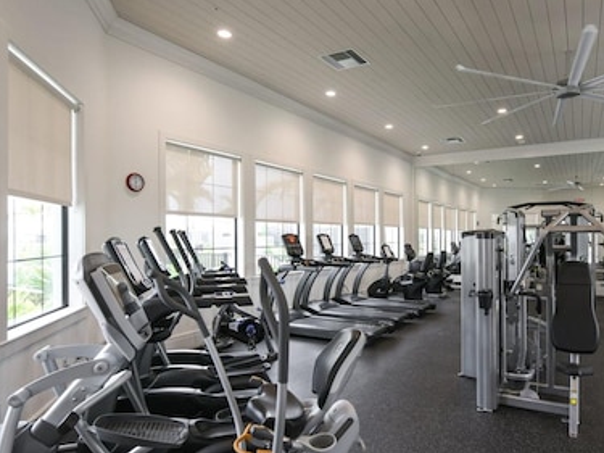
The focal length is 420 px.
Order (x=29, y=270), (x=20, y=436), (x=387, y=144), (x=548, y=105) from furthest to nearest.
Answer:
(x=387, y=144), (x=548, y=105), (x=29, y=270), (x=20, y=436)

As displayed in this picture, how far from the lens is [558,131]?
7.68 meters

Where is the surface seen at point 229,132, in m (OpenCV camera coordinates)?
(-0.91, -1.25, 5.85)

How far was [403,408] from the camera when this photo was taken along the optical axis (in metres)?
3.20

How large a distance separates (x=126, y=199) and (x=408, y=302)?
16.1 feet

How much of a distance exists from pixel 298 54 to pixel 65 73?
250cm

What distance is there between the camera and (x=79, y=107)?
393cm

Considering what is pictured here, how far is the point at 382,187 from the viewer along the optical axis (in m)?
9.61

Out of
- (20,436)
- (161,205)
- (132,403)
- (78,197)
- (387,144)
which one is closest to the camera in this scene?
(20,436)

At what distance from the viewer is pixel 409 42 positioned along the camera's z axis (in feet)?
14.9

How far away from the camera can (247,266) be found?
602 cm

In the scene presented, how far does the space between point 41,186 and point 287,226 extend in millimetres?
4155

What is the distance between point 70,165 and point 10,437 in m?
2.81

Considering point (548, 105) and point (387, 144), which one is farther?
point (387, 144)

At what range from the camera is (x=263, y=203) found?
6.45 meters

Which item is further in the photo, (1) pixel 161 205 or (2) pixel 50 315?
(1) pixel 161 205

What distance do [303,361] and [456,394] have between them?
1.76 meters

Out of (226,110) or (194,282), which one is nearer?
(194,282)

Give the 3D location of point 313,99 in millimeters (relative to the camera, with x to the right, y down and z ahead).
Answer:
(239, -2025, 6788)

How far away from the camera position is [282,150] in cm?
677

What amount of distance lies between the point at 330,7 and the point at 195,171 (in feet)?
8.47

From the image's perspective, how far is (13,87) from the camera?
2893mm

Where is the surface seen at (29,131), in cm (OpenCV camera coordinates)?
(-176, -62, 309)
